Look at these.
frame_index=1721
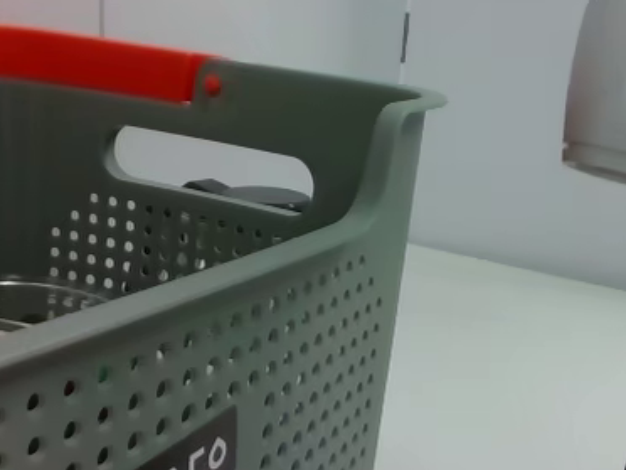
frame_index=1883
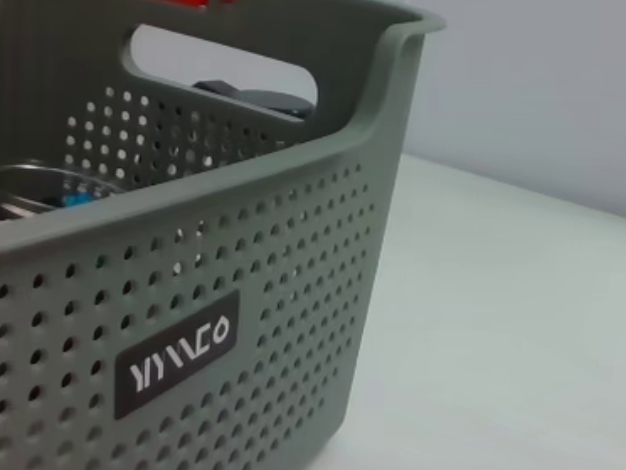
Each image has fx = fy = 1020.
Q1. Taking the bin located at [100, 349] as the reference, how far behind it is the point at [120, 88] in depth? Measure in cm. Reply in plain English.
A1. Something like 24.8 centimetres.

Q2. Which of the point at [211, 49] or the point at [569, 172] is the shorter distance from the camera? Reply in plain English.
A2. I'd say the point at [211, 49].

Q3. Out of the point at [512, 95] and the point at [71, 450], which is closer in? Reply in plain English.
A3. The point at [71, 450] is nearer the lens.

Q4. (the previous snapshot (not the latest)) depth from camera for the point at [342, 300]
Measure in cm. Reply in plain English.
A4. About 34.2 centimetres.

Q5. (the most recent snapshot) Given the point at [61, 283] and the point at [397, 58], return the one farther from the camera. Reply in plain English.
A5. The point at [397, 58] is farther.

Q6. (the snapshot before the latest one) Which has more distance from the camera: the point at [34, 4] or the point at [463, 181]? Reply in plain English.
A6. The point at [463, 181].

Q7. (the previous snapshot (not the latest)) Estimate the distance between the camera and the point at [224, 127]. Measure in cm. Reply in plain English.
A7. Its depth is about 46.0 centimetres.

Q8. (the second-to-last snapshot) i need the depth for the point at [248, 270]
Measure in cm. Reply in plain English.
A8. Its depth is about 27.1 centimetres.

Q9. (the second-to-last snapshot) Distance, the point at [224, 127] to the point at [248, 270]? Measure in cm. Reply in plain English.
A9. It's about 19.9 centimetres.

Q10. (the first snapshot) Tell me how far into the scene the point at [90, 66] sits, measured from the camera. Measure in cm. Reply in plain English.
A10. 48.7 centimetres, roughly.

